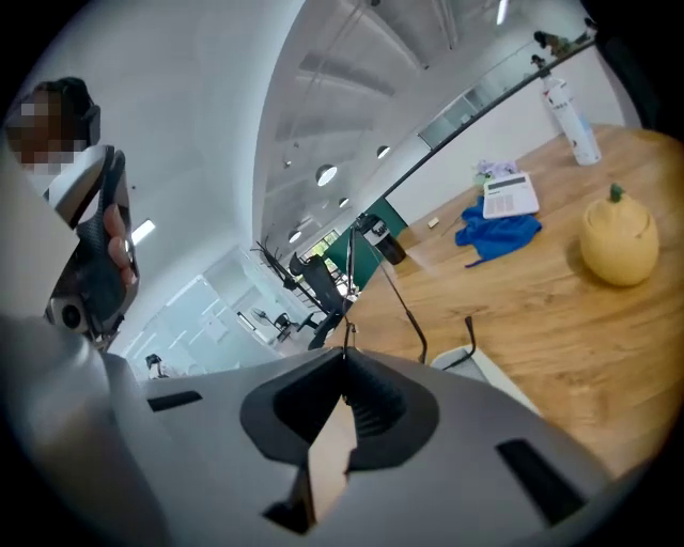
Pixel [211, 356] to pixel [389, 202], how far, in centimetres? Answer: 341.0 centimeters
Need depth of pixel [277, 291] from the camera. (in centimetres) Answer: 316.2 centimeters
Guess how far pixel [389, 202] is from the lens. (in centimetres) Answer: 82.2 centimeters
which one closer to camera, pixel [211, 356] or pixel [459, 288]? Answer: Pixel [459, 288]
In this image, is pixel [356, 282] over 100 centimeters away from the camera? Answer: Yes
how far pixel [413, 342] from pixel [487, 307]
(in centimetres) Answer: 12.6 centimeters
